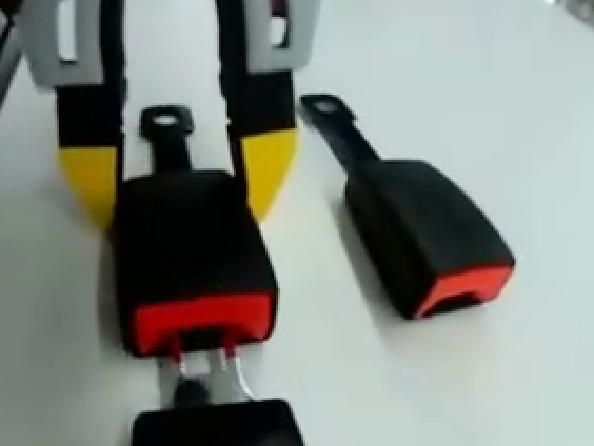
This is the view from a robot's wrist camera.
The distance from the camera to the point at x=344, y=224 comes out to 20.2 centimeters.
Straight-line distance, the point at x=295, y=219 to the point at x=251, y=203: 3.2 centimeters.
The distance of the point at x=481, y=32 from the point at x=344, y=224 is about 42.8 centimeters.
